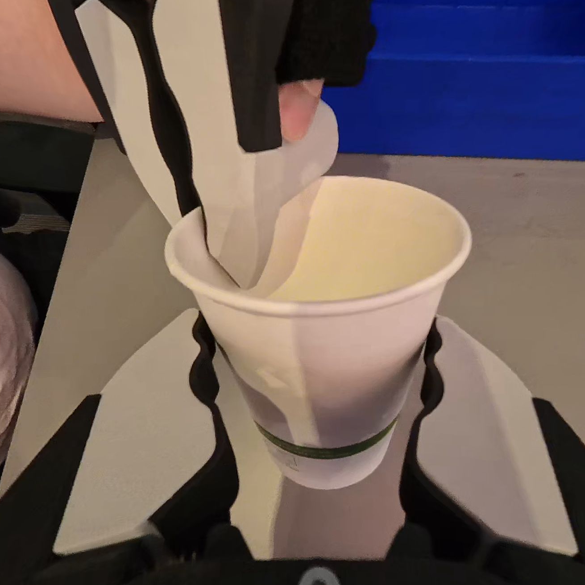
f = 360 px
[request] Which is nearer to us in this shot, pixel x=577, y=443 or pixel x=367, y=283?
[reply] Pixel x=577, y=443, I think.
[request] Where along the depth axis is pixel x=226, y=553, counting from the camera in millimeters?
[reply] 51 mm from the camera.
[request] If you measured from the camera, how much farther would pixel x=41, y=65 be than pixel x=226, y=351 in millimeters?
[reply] Estimated 200 mm.
